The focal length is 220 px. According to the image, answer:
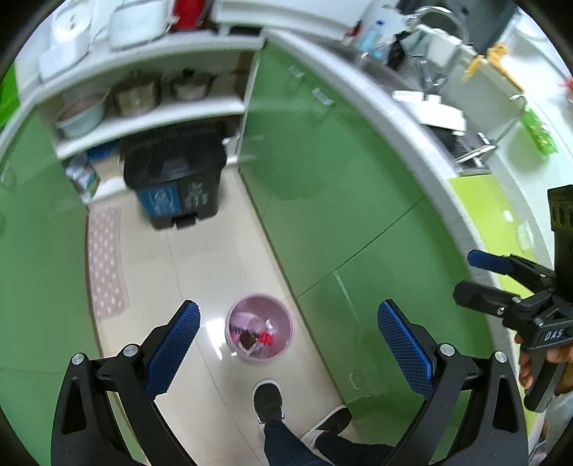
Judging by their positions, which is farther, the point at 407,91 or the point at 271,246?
the point at 271,246

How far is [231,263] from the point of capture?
3.200ft

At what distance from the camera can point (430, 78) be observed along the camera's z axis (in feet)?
1.59

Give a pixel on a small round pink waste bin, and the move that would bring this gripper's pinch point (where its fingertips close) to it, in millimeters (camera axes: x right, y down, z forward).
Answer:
(261, 303), offset (-90, 169, 582)

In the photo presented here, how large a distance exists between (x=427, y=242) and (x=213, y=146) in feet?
2.61

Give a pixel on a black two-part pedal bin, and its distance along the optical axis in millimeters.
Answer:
[176, 186], 728 millimeters

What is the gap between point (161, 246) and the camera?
91.2 centimetres

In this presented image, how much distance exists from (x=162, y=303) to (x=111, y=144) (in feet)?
2.58

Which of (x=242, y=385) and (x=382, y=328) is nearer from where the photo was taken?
(x=382, y=328)

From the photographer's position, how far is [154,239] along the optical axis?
0.91 metres

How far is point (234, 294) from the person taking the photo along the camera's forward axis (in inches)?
36.09

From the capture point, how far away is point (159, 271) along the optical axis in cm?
86.0

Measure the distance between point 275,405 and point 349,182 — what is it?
82.9 centimetres

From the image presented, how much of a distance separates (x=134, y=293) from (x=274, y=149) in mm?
844

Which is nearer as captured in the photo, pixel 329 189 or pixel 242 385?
pixel 329 189

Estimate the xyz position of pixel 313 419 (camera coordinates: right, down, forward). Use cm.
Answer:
(11.0, 78.3, 73.6)

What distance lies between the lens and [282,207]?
801 mm

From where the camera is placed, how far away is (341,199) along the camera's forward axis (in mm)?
499

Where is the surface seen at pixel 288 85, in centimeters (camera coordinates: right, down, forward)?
(0.0, -46.2, 53.0)

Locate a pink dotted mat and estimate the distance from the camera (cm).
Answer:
(106,262), 78.1 cm
